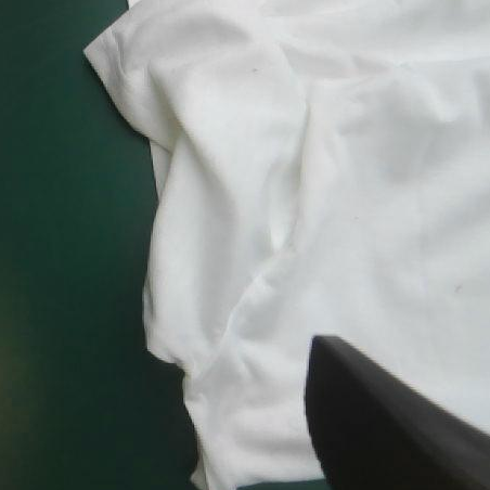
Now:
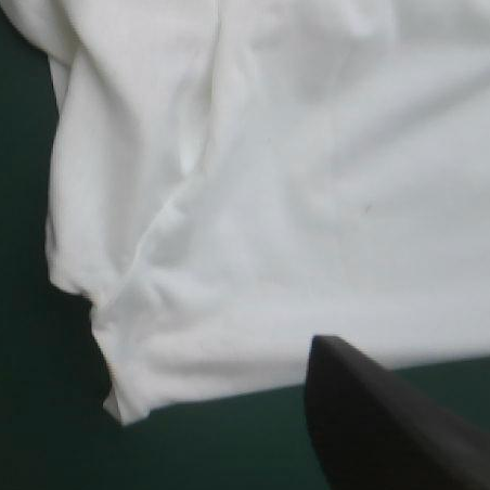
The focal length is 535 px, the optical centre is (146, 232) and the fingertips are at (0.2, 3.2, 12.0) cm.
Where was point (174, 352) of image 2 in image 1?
[262, 428]
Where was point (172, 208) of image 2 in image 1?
[262, 283]
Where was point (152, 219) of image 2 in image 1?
[242, 293]
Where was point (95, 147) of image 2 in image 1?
[192, 224]
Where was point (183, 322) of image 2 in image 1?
[271, 397]
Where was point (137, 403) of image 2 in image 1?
[225, 480]
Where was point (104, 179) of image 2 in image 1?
[199, 253]
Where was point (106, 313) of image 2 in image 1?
[198, 384]
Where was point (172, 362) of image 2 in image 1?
[260, 439]
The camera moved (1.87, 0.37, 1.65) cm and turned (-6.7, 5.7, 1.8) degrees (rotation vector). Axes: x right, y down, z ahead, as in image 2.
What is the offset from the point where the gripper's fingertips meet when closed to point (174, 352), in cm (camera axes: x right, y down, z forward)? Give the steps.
Same point in image 1: (262, 428)
Lens distortion: small
With the camera's turn undone = (262, 428) rotated by (6.7, -5.7, -1.8) degrees = (209, 354)
Parallax in x = 209 − 174 = 35 px
Pixels from centre = 209 − 146 = 63 px
Depth = (focal length × move right − pixels from centre × move ahead) ÷ parallax = (535 × 1.87 − 63 × 1.65) ÷ 35 = (1000.45 − 103.95) ÷ 35 = 896.5 ÷ 35 = 25.6 cm
Right of the camera = (x − centre x) × depth ÷ focal length = (174 − 146) × 25.6 ÷ 535 = 1.3 cm
Down from the camera = (y − centre y) × depth ÷ focal length = (352 − 232) × 25.6 ÷ 535 = 5.7 cm
From the fingertips = (right, down, depth) − fingertips = (1.3, 5.7, 25.6) − (0.2, 3.2, 12.0) = (1.1, 2.5, 13.6) cm
Between the fingers? no
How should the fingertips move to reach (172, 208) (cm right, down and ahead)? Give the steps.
Same point in image 1: (262, 283)
Lens distortion: small
With the camera's turn undone = (262, 283) rotated by (6.7, -5.7, -1.8) degrees = (207, 217)
Parallax in x = 207 − 172 = 35 px
Pixels from centre = 207 − 146 = 61 px
Depth = (focal length × move right − pixels from centre × move ahead) ÷ parallax = (535 × 1.87 − 61 × 1.65) ÷ 35 = (1000.45 − 100.65) ÷ 35 = 899.8 ÷ 35 = 25.7 cm
Right of the camera = (x − centre x) × depth ÷ focal length = (172 − 146) × 25.7 ÷ 535 = 1.2 cm
Down from the camera = (y − centre y) × depth ÷ focal length = (208 − 232) × 25.7 ÷ 535 = -1.2 cm
From the fingertips = (right, down, depth) − fingertips = (1.2, -1.2, 25.7) − (0.2, 3.2, 12.0) = (1.0, -4.4, 13.7) cm
Between the fingers? no
